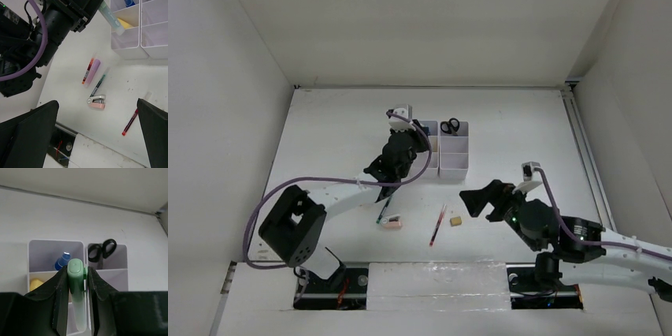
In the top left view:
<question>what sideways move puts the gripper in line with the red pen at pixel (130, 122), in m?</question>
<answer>About 0.084m right.</answer>
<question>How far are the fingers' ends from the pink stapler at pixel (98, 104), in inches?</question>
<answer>Close to 12.0in.</answer>
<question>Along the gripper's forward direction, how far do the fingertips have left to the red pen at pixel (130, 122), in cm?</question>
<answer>Estimated 8.3cm.</answer>
